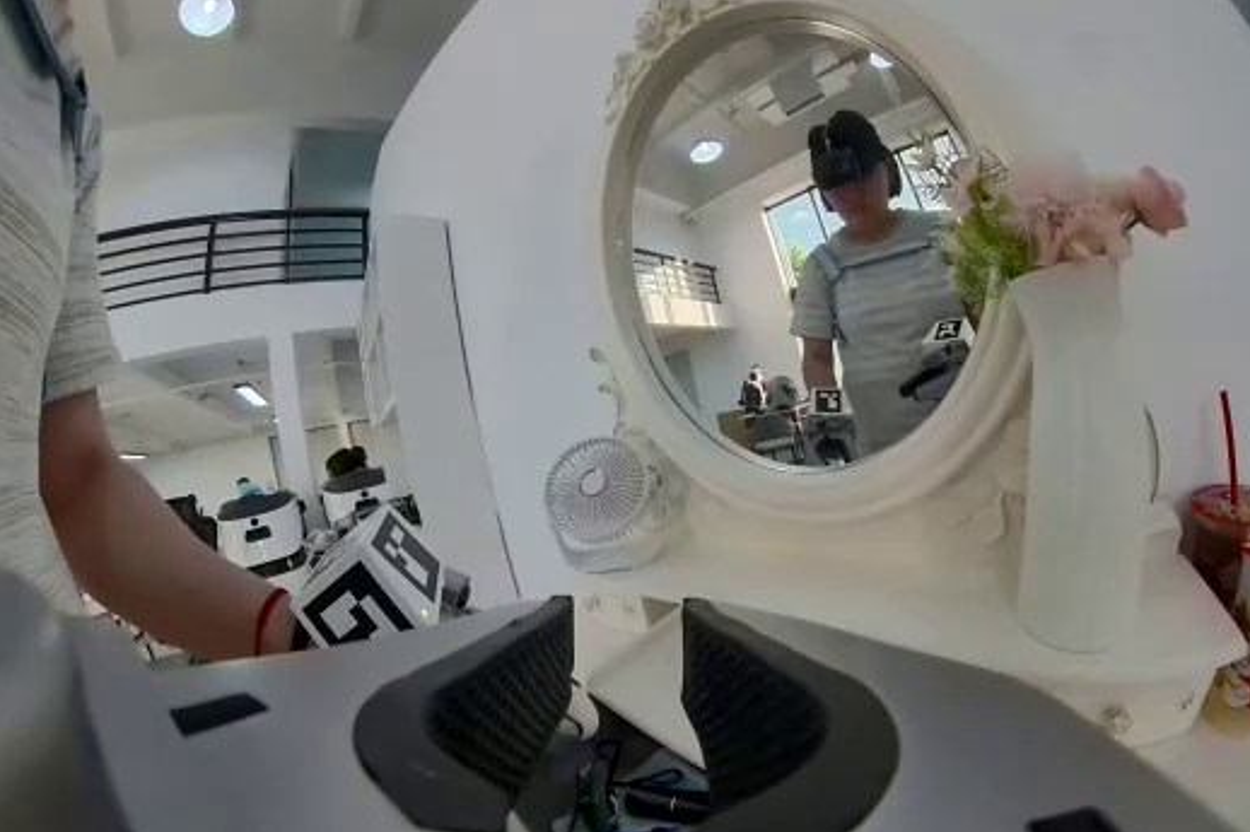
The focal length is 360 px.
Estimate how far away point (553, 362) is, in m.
0.779
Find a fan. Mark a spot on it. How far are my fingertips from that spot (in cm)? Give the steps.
Where the fingertips would meet: at (597, 592), depth ≈ 10.7 cm
Fan: at (604, 497), depth ≈ 47.1 cm
Forward = object depth - fingertip depth = 47.1 - 10.7 = 36.4 cm
Right of the fingertips ≈ -1.4 cm
Down from the fingertips ≈ 4.8 cm
Total distance = √(forward² + right² + down²) = √(36.4² + (-1.4)² + 4.8²) = 36.7 cm
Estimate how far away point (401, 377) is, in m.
1.047
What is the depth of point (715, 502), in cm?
47.1
